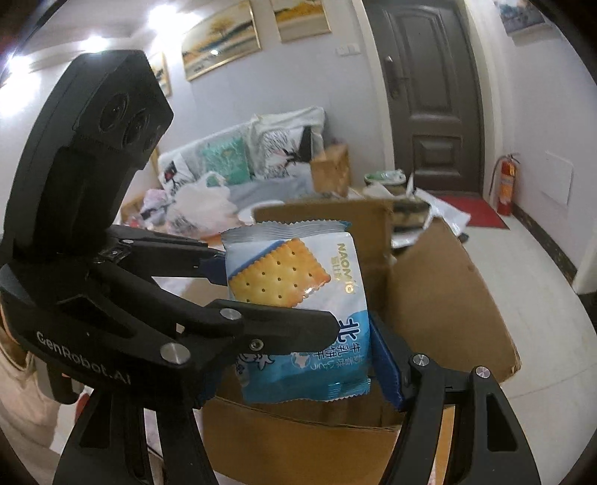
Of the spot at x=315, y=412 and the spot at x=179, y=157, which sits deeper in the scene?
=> the spot at x=179, y=157
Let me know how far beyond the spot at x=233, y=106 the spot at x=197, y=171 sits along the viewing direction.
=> 27cm
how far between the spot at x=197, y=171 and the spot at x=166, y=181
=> 38cm
